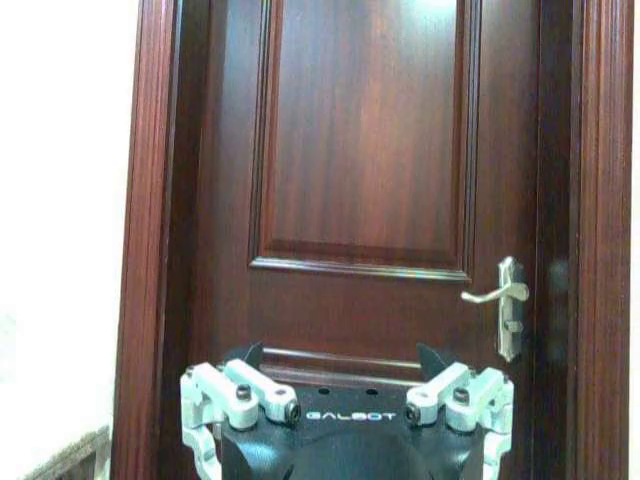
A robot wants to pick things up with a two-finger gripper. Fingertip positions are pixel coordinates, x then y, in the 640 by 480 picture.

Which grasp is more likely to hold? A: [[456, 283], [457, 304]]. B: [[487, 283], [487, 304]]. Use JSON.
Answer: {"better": "B", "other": "off_balance"}

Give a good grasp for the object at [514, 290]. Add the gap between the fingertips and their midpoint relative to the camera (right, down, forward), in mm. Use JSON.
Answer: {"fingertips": [[489, 281], [490, 305]], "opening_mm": 34, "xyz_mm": [312, 70, 612]}

